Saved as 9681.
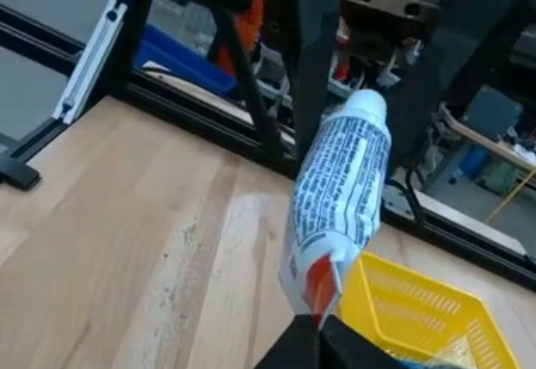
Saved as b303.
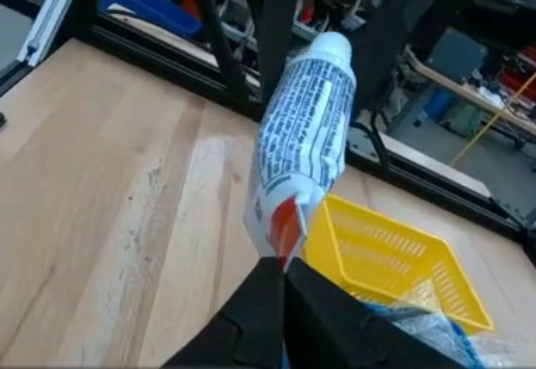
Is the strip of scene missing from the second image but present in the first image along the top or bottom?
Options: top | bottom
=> top
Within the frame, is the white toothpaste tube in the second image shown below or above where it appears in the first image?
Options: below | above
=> above
